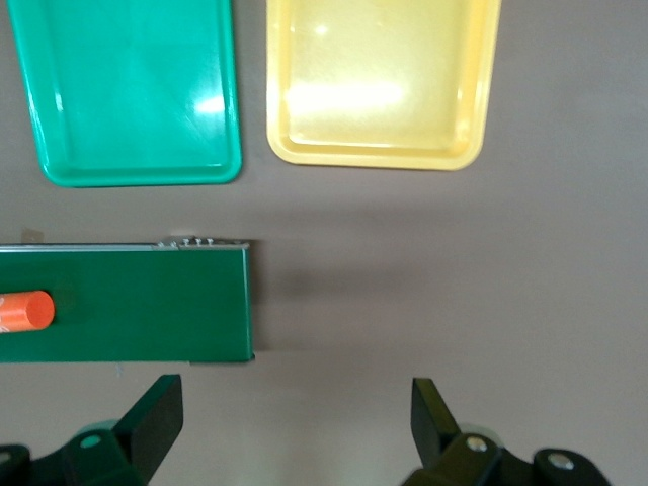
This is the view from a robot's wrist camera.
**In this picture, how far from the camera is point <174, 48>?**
47.5cm.

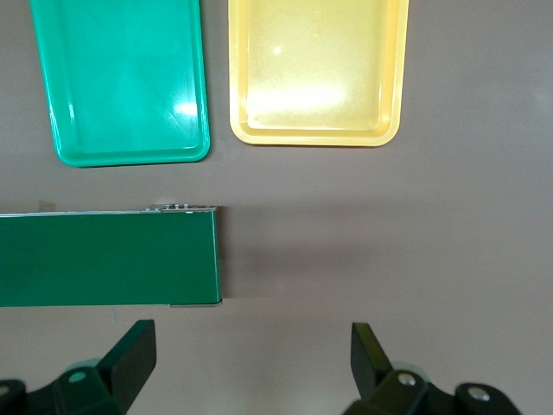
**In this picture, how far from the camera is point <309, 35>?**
51.8cm.

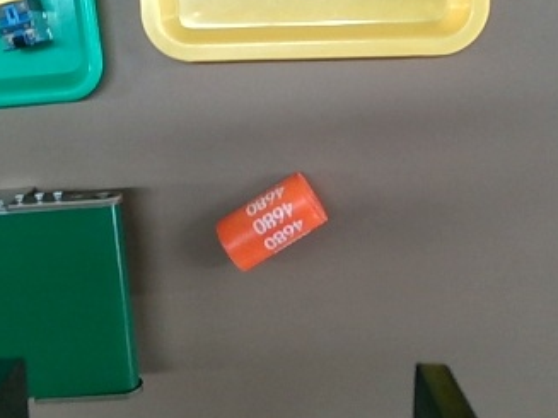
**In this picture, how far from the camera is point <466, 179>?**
55.1cm.

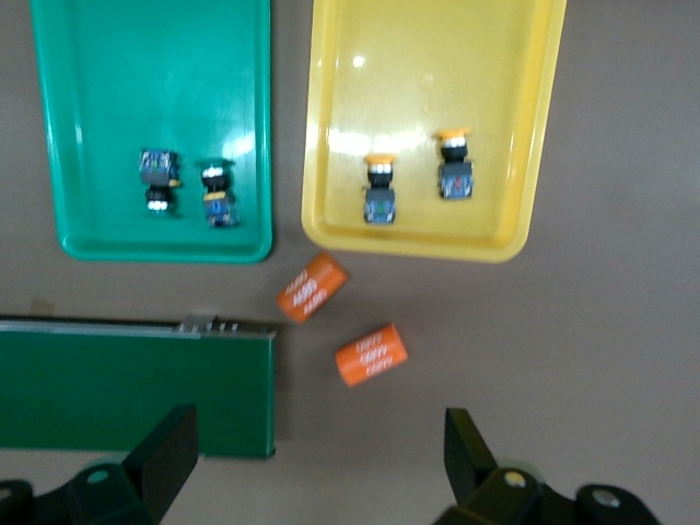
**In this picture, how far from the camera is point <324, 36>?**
45.1cm.

